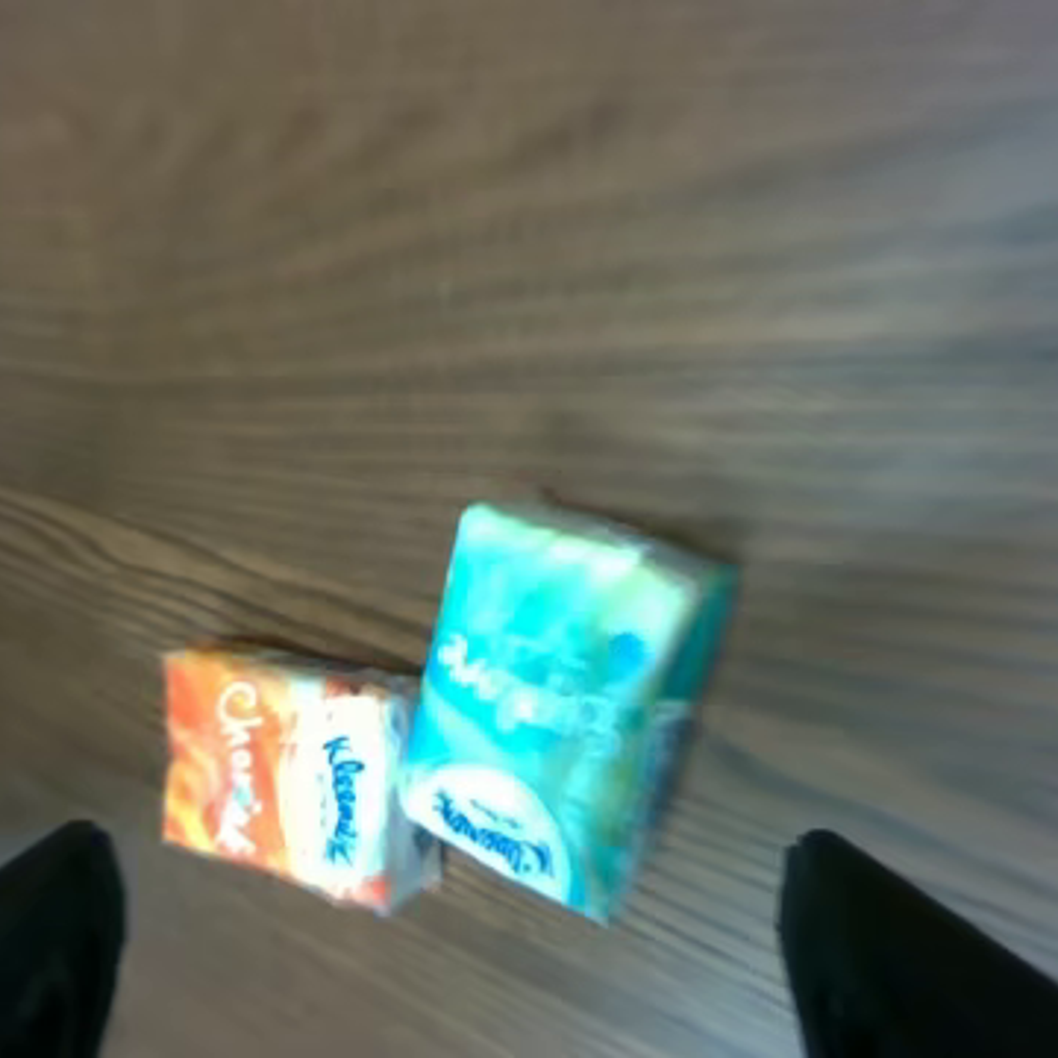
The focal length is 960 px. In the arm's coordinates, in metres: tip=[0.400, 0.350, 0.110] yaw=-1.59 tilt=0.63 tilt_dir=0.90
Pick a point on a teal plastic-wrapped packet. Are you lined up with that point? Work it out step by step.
Teal plastic-wrapped packet: pixel (580, 627)
Going straight down, the gripper lands at: (746, 666)
Error right in the picture ≈ -0.025 m
Error up in the picture ≈ 0.011 m
Picture right, in the arm's axes = (cos(yaw), sin(yaw)) = (cos(-1.59), sin(-1.59)) = (-0.019, -1.000)
Picture up, in the arm's axes = (-sin(yaw), cos(yaw)) = (1.000, -0.019)
Move = error right × picture right + error up × picture up = -0.025 × (-0.019, -1.000) + 0.011 × (1.000, -0.019) = (0.011, 0.025) m
New position = tip + move = (0.400, 0.350) + (0.011, 0.025) = (0.411, 0.375) m
Length of the move = √(0.011² + 0.025²) = 0.027 m
Lined up (within 0.02 m)? 0.027 ≥ 0.02, so no
